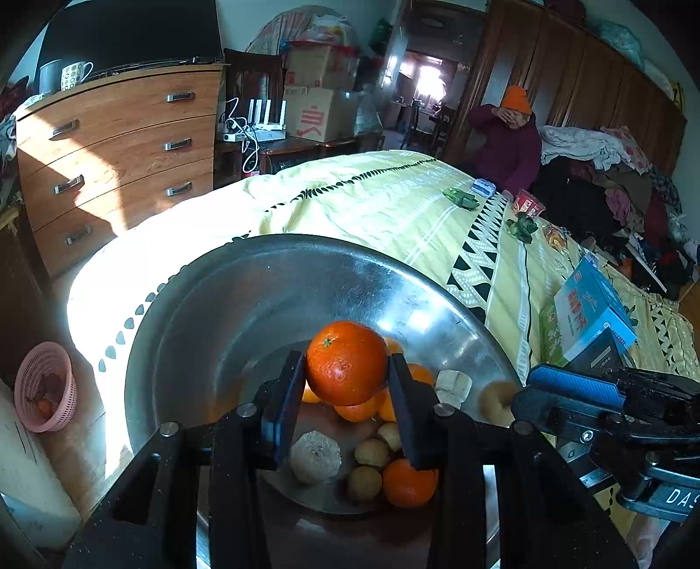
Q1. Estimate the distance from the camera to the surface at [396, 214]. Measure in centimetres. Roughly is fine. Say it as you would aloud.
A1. fifty-four centimetres

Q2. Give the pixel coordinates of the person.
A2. [512, 145]

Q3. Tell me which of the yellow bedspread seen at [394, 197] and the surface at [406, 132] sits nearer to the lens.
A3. the yellow bedspread seen at [394, 197]

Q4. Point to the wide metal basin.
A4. [263, 250]

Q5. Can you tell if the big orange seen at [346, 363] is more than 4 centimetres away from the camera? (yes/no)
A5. yes

